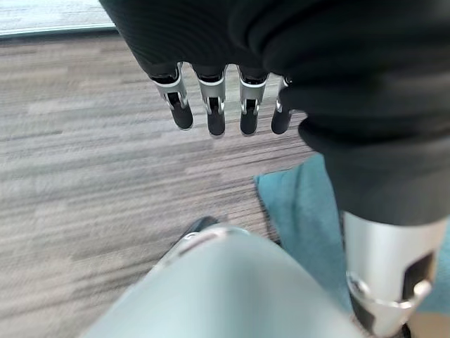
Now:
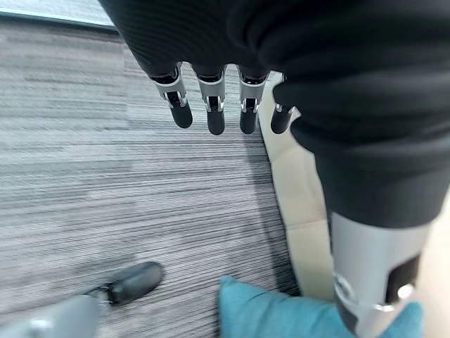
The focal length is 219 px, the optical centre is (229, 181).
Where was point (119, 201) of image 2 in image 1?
[208, 174]
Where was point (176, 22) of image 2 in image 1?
on the gripper
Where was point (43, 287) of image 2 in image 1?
[164, 244]
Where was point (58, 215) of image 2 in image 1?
[165, 188]
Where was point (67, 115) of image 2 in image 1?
[156, 107]
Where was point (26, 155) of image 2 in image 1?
[133, 143]
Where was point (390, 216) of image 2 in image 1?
on the gripper
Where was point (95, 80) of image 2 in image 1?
hidden
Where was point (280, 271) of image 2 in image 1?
hidden
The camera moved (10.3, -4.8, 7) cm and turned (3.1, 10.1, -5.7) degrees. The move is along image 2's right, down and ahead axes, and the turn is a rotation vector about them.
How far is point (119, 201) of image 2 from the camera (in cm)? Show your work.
Match in image 1: (208, 174)
Lens distortion: small
With the camera's turn undone = (208, 174) rotated by (-3.1, -10.1, 5.7) degrees = (168, 182)
Parallax in x = 168 - 119 = 49 px
Pixels from centre = 168 - 229 = -61 px
Depth = (focal length * move right - pixels from centre * move ahead) / parallax = (219 * 10.3 - (-61) * 7) / 49 = (2255.7 - (-427)) / 49 = 2682.7 / 49 = 54.7 cm
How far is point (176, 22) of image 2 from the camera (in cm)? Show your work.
Match in image 1: it moves with the camera, so can't triangulate
Estimated depth ≈ 6.7 cm
